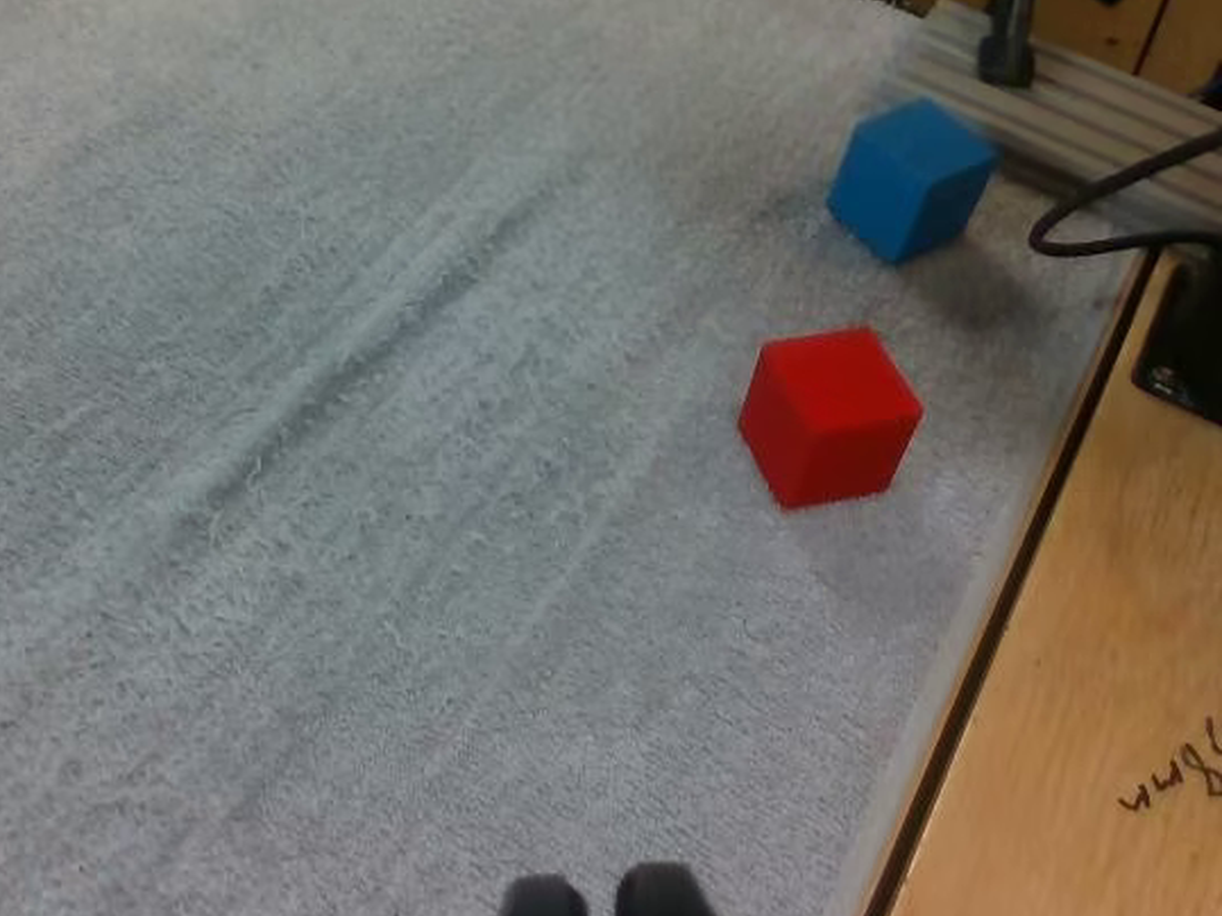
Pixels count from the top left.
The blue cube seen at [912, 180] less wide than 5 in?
yes
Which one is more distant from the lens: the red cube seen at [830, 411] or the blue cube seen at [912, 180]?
blue cube
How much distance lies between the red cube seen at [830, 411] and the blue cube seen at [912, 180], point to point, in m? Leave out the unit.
0.129
